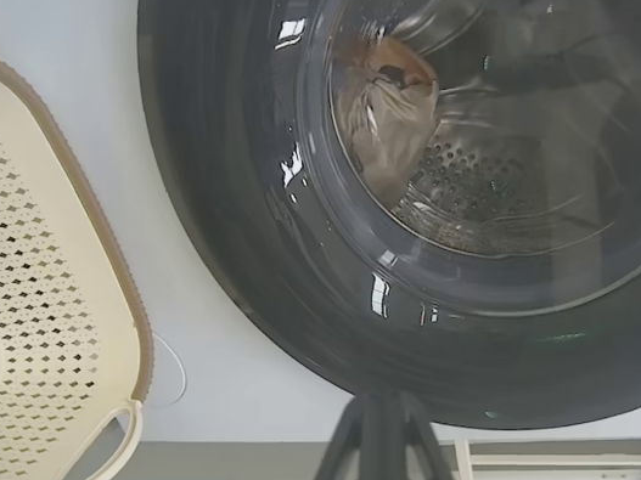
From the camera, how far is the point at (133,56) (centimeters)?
Around 44.7 centimeters.
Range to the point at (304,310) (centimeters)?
It's roughly 45.1 centimeters from the lens.
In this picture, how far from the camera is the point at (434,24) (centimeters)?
I'd estimate 45.7 centimeters.
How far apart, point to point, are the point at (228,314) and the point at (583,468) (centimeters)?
I get 126.5 centimeters.
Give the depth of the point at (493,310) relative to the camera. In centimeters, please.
It's about 44.5 centimeters away.
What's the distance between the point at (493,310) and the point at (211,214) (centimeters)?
roughly 22.0 centimeters
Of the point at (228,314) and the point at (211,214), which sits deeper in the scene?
Farther: the point at (228,314)
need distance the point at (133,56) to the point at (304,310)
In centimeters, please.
My estimate is 21.5 centimeters.
